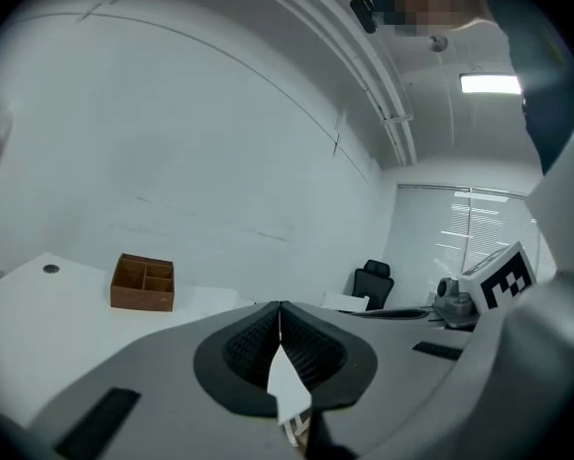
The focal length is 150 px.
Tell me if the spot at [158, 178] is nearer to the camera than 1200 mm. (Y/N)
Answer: Y.
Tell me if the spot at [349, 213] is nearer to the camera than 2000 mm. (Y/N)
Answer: Y.
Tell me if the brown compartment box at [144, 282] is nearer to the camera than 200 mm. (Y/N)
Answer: N.
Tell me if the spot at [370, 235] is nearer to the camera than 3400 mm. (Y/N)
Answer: Y.
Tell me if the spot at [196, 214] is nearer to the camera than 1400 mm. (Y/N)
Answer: Y.
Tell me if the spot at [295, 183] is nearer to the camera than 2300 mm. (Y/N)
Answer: Y.
